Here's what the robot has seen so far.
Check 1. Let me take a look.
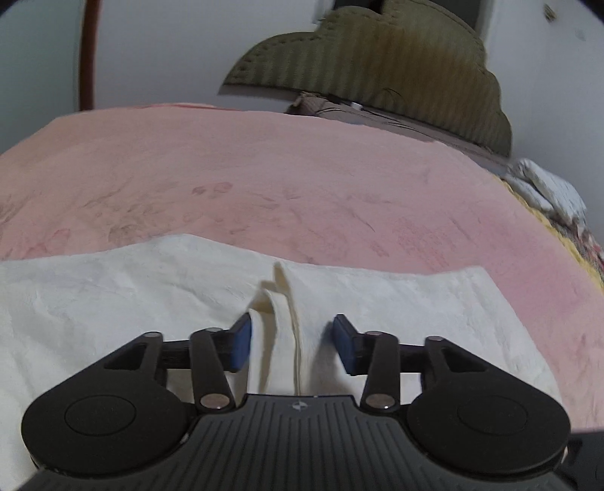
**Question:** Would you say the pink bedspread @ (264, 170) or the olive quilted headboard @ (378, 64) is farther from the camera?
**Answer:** the olive quilted headboard

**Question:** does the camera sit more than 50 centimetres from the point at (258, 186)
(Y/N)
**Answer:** N

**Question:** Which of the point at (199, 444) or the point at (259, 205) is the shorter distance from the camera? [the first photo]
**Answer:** the point at (199, 444)

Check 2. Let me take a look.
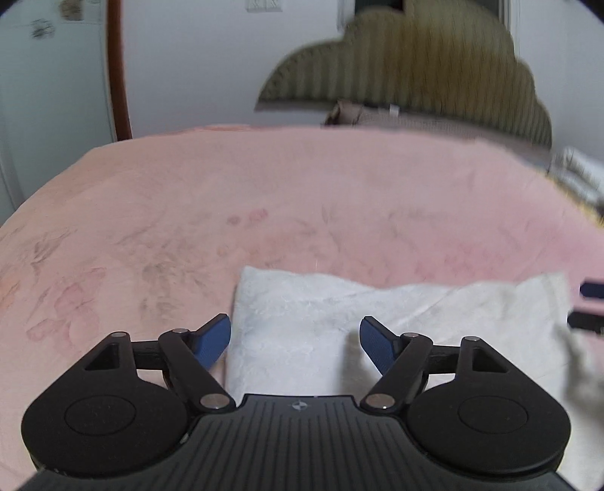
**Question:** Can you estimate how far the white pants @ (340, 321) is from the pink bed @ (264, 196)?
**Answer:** roughly 20.1 centimetres

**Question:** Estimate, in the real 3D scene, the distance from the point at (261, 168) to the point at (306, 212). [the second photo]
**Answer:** roughly 12.8 centimetres

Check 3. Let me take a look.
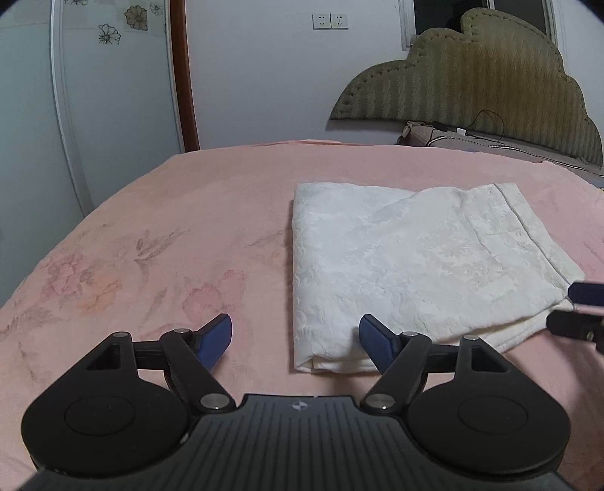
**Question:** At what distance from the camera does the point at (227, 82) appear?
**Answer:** roughly 126.4 centimetres

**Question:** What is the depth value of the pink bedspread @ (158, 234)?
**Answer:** roughly 30.3 centimetres

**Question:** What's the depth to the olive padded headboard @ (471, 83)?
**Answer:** roughly 107.3 centimetres

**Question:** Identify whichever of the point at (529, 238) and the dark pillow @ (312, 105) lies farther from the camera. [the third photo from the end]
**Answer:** the dark pillow @ (312, 105)

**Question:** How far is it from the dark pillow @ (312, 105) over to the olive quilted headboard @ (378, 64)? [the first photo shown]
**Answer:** roughly 50.8 centimetres

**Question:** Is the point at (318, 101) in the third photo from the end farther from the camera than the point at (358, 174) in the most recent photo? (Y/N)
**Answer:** Y

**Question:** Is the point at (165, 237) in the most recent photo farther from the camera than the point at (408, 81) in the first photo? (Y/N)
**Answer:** N

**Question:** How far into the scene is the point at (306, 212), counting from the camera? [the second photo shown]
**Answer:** roughly 31.0 centimetres

